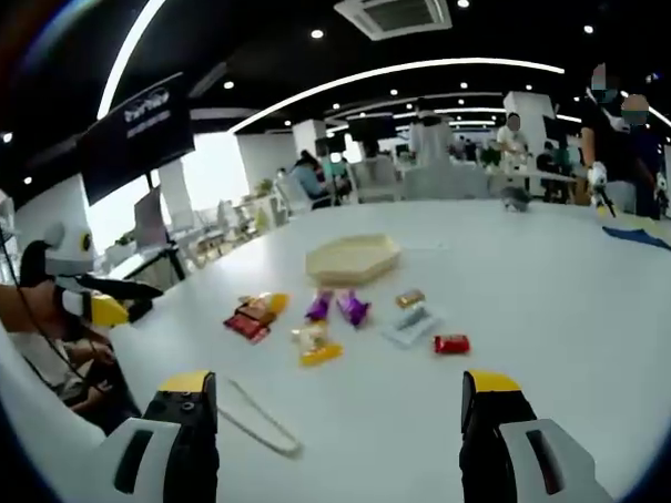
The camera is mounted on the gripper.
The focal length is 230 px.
spatial distance the point at (321, 232) to the point at (384, 461) (centimeters): 73.9
more remote of the point at (229, 289) and the point at (271, 219): point at (271, 219)
camera range to the point at (214, 150) (centimeters): 460.3
sensor-to-point at (321, 232) distance (centimeters): 82.2
the point at (293, 190) depth from viewpoint (centimeters): 256.4
lens-to-point at (384, 461) distance (centimeters): 12.7
the point at (229, 289)–the point at (214, 150) distance (centimeters): 543.7
